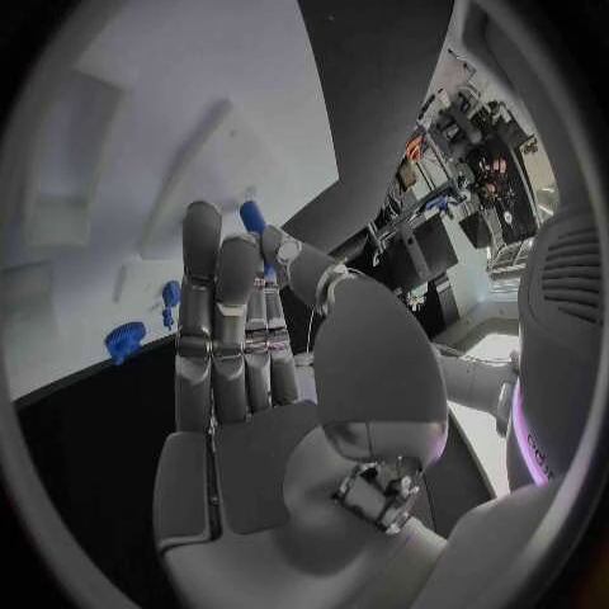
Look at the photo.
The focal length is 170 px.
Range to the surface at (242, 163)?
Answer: 3.8 inches
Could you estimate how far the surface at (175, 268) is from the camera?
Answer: 5.6 inches
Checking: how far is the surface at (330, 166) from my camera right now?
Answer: 6.3 inches
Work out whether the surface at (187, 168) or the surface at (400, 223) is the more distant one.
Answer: The surface at (400, 223)
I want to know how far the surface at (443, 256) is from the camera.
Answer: 32.6 inches
